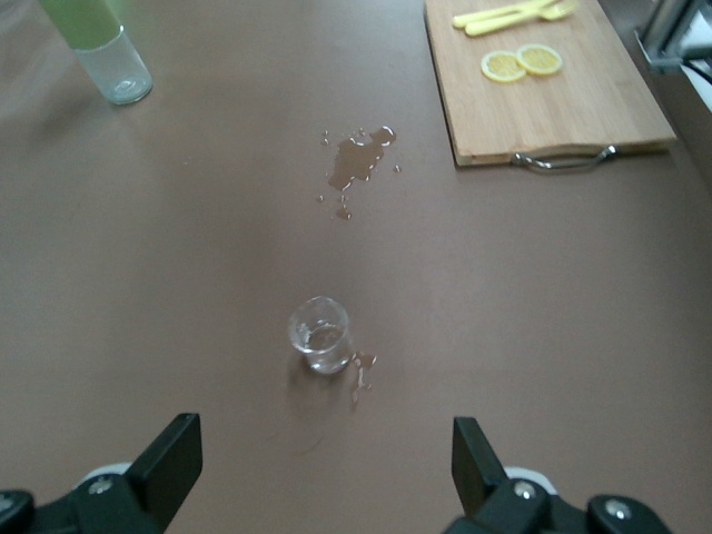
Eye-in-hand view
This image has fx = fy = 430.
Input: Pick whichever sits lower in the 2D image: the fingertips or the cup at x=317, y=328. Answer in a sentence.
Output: The fingertips are lower in the 2D image.
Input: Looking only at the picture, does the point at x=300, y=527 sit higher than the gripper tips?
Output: No.
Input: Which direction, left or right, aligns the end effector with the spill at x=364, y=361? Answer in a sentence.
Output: Relative to the gripper, the spill at x=364, y=361 is on the right.
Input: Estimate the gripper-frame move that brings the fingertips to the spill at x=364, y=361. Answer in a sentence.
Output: Measured from the fingertips in the gripper's own frame, the spill at x=364, y=361 lies 1.8 centimetres right, 5.0 centimetres down and 22.2 centimetres forward.
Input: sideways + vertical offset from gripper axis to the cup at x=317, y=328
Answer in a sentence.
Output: To center the cup at x=317, y=328 on the tool axis, the gripper moves 2.6 centimetres left and 2.5 centimetres down.
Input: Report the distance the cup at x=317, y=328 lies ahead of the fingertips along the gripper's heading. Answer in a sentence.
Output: Depth-wise, along the approach, the cup at x=317, y=328 lies in front of the fingers by 24.3 centimetres.
